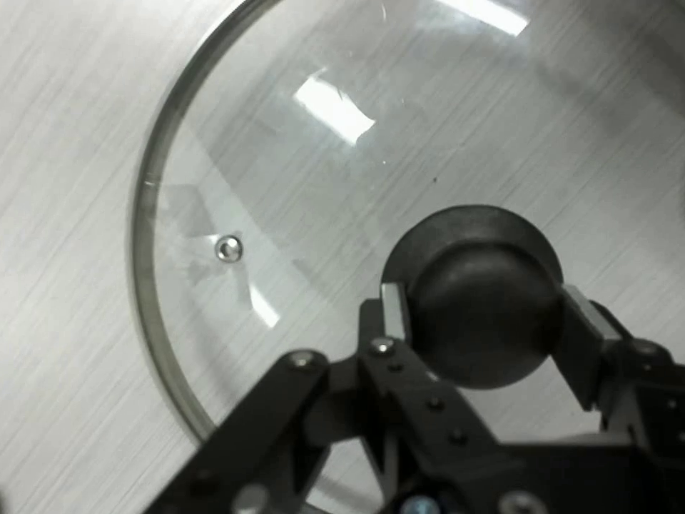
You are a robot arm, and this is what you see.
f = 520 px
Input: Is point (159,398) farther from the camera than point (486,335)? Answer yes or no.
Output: yes
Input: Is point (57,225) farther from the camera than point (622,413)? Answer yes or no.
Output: yes
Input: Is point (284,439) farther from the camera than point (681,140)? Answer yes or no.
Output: no
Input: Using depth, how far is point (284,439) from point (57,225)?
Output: I get 195 mm.
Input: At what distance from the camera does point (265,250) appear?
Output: Maybe 241 mm.
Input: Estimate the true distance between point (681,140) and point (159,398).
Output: I get 264 mm.
